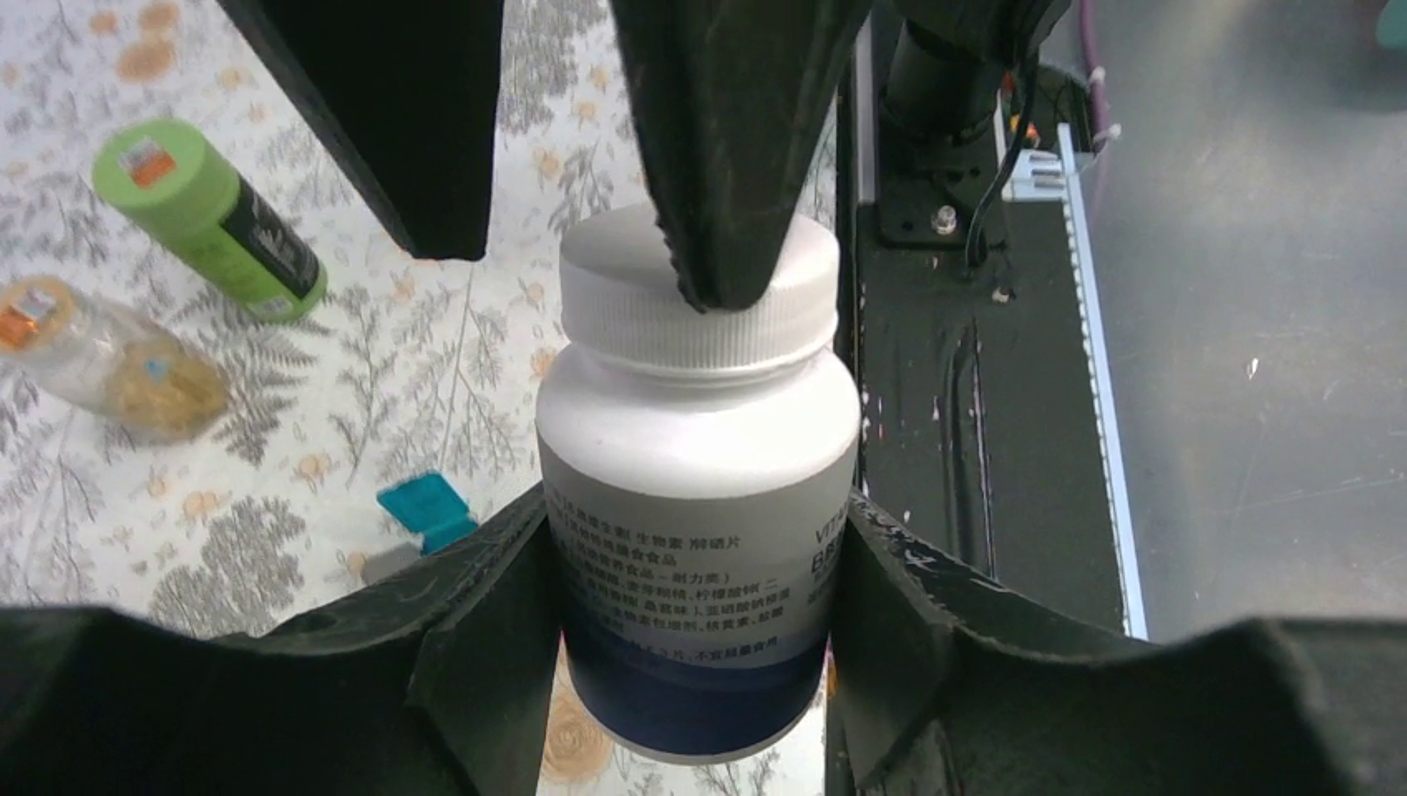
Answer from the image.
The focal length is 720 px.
closest to lens, the white bottle located at column 696, row 402 or the green cylindrical bottle located at column 168, row 181: white bottle
the green cylindrical bottle located at column 168, row 181 grasp width (cm): 5
